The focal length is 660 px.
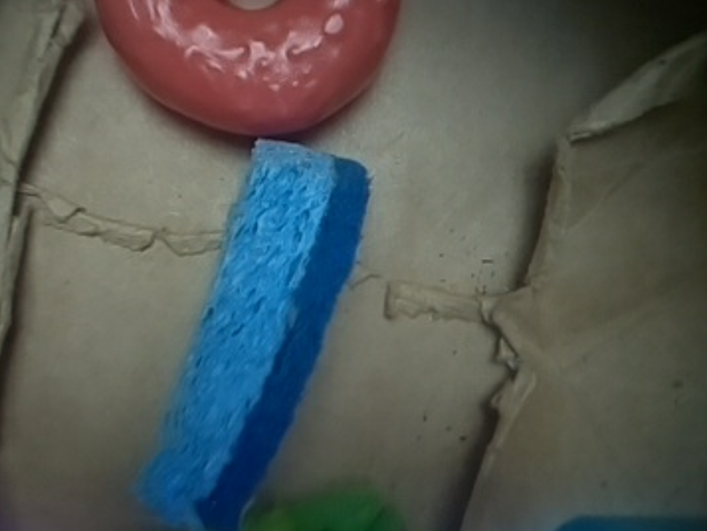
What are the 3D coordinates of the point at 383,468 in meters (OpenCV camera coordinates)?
(0.006, 0.034, 0.110)

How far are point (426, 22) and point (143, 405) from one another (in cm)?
7.9

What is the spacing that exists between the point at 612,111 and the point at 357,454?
0.224ft

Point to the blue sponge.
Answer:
(258,335)

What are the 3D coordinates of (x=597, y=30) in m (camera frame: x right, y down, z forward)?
(0.040, -0.039, 0.117)

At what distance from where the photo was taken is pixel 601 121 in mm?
111

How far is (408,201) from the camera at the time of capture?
114mm

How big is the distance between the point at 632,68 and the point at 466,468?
0.240ft

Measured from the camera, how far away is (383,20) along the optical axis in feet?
0.328

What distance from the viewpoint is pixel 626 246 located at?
116 millimetres

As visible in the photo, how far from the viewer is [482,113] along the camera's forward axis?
0.378 ft

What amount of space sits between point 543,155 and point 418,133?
0.021 metres

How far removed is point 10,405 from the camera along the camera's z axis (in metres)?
0.100

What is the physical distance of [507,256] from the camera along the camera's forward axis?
11.6 cm

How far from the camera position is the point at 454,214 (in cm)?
11.5
